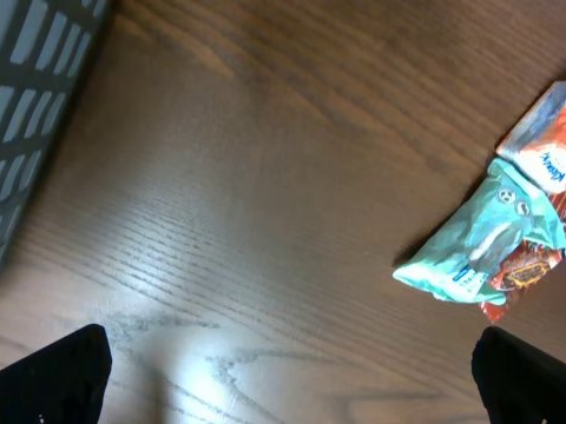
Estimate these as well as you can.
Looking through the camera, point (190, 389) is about 31.9 centimetres away.
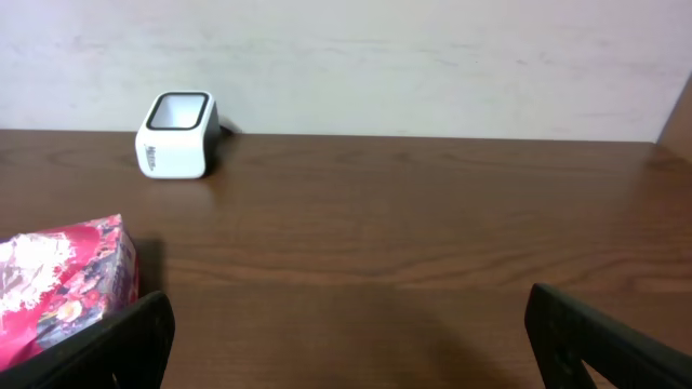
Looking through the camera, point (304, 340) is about 26.7 centimetres away.
